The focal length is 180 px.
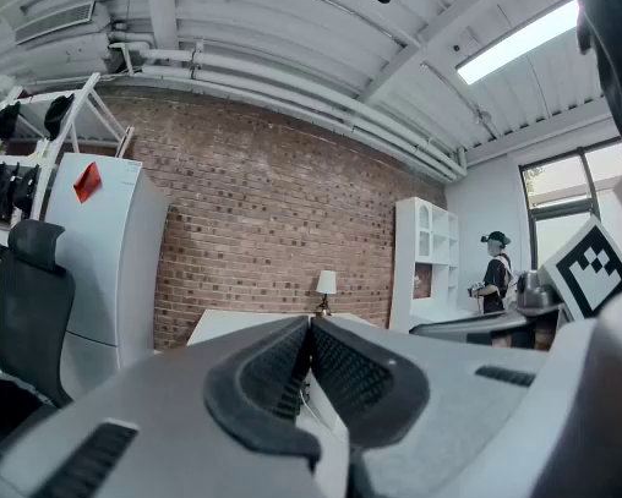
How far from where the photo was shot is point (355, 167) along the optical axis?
1.778 metres

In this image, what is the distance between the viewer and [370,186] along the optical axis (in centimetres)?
185.7

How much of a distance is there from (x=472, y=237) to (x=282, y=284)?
2.715 metres

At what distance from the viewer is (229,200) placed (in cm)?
128.4

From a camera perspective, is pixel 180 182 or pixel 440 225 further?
pixel 440 225

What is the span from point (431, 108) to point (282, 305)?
258.9cm

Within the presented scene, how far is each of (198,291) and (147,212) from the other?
659 millimetres

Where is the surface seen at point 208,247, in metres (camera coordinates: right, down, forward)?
(-0.734, 0.003, 1.229)

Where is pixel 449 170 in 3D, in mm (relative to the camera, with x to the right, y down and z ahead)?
(2028, -1089, 2142)

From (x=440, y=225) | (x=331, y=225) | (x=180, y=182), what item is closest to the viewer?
(x=180, y=182)

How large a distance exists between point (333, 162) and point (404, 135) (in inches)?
32.10

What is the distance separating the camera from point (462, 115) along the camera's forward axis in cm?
149.1

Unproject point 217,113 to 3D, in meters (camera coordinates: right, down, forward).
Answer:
(-0.800, -1.129, 1.204)

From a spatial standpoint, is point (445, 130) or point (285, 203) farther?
point (445, 130)

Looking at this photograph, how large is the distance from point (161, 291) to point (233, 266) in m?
0.558

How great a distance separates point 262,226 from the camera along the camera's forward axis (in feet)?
4.570

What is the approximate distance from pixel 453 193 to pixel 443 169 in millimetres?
614

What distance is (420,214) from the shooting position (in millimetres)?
1767

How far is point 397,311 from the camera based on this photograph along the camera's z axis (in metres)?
1.782

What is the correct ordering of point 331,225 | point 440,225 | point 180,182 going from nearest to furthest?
point 180,182, point 331,225, point 440,225

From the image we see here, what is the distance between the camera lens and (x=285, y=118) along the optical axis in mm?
1463

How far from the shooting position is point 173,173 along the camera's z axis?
3.607 feet

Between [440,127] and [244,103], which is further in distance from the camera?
[440,127]
